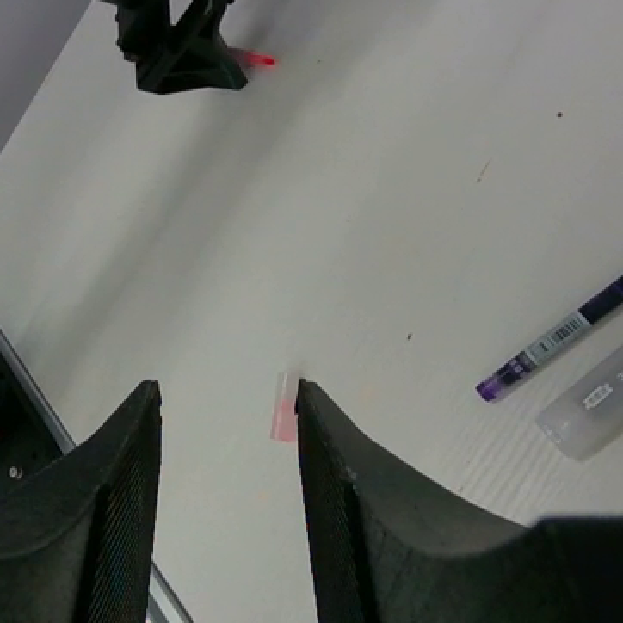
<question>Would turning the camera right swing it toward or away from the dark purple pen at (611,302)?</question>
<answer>toward</answer>
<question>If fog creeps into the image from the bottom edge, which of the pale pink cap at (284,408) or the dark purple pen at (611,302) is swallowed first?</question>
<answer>the pale pink cap</answer>
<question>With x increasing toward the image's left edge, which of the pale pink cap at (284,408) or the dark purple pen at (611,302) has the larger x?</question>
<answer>the pale pink cap</answer>
